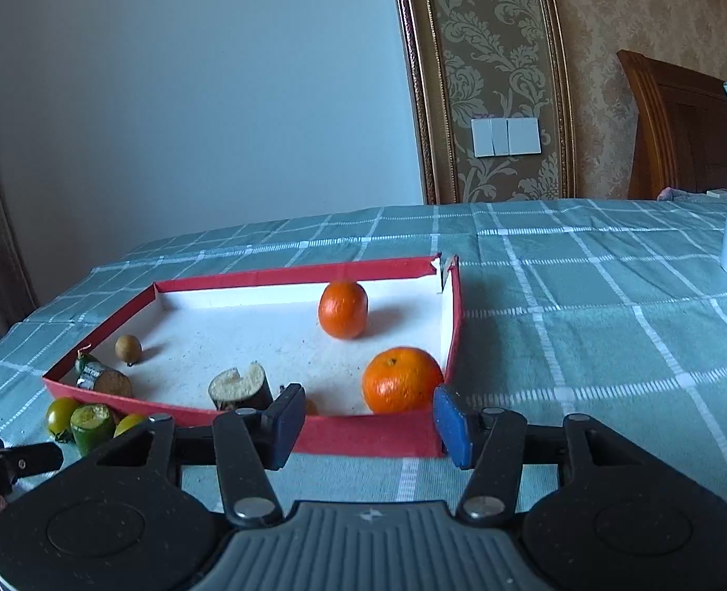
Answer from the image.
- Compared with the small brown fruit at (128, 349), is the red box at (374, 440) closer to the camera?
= Yes
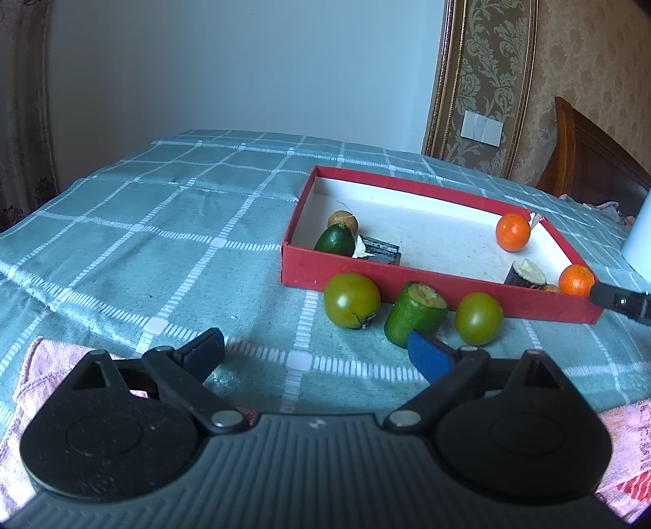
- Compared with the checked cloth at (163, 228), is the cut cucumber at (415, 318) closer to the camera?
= Yes
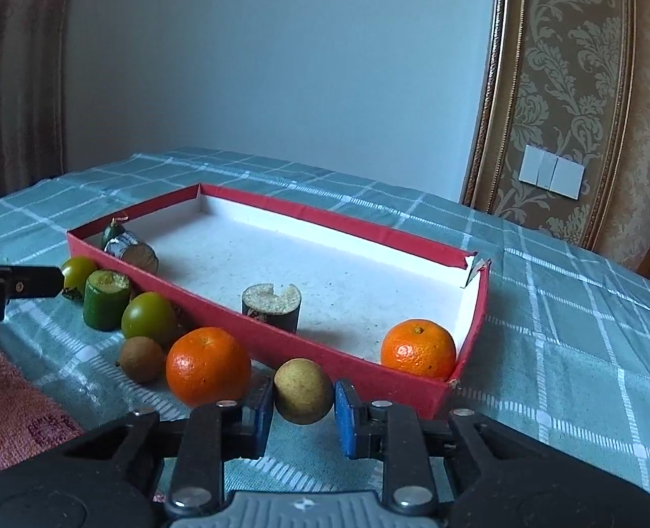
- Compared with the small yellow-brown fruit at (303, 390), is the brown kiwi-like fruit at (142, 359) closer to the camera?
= No
